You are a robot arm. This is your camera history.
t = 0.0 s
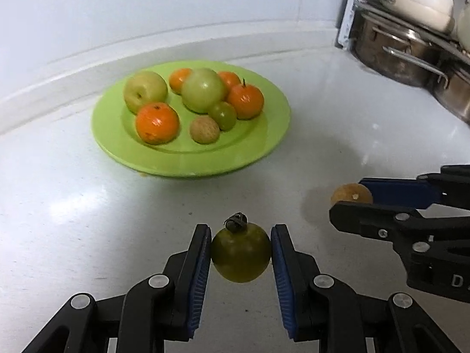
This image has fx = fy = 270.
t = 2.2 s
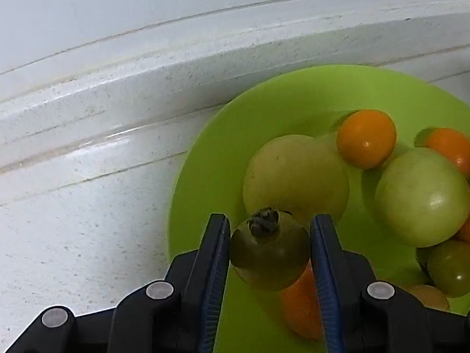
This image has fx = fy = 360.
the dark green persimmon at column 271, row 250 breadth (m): 0.027
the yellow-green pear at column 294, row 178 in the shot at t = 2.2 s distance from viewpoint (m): 0.150
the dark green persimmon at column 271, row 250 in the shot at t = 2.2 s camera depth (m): 0.109
